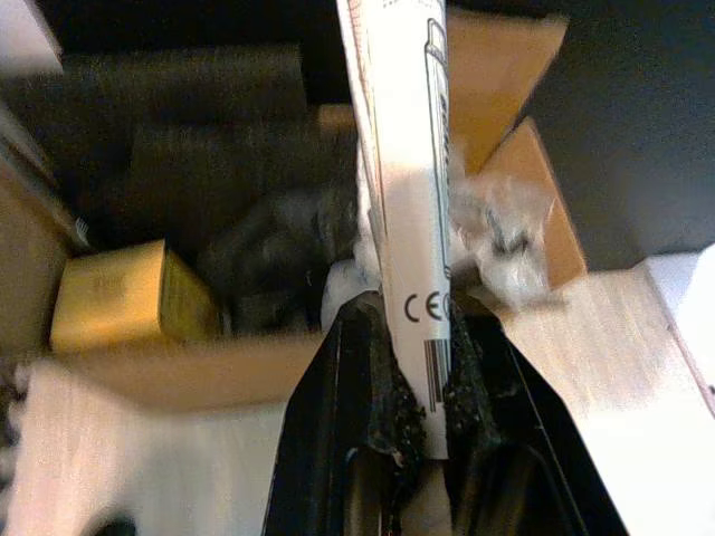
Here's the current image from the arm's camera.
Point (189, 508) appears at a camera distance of 62.6 centimeters.
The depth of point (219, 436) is 66.5 centimeters.
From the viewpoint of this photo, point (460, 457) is 6.2 centimeters away.
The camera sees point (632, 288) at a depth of 83.8 centimeters.
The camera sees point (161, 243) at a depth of 41.2 centimeters.
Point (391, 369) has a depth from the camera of 6.6 centimeters.
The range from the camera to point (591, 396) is 75.2 centimeters.
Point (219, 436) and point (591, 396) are 60.1 centimeters apart.
